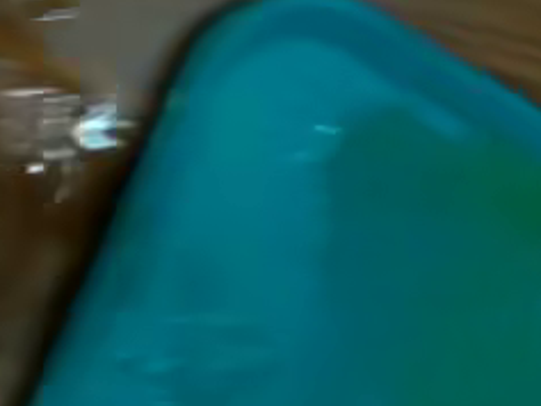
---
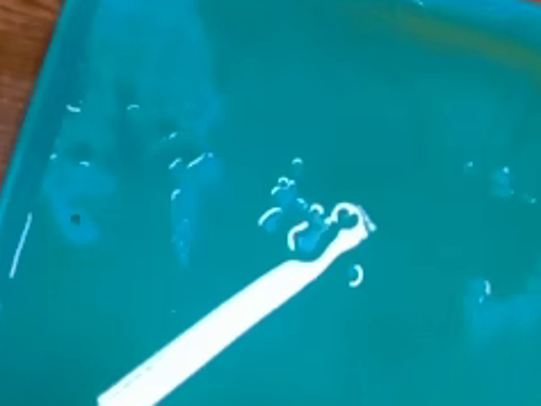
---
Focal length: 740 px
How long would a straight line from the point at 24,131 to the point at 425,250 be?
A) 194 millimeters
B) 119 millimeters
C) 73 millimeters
A
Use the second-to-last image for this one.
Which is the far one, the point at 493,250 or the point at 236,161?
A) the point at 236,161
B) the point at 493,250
B
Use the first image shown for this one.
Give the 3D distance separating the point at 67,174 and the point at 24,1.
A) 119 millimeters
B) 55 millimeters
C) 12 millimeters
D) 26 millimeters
B
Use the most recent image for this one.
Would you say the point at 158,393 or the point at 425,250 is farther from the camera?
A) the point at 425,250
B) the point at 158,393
A
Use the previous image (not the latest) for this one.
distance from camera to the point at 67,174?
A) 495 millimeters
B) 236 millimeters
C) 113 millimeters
B
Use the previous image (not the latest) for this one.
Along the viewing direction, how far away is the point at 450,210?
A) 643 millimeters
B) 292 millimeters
B
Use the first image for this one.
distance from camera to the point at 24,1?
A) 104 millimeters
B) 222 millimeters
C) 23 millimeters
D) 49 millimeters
B
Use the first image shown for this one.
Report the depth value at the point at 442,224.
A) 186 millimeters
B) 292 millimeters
B
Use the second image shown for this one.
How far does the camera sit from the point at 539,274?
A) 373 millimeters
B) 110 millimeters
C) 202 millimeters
A
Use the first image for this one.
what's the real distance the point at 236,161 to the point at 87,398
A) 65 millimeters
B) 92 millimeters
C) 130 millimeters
B
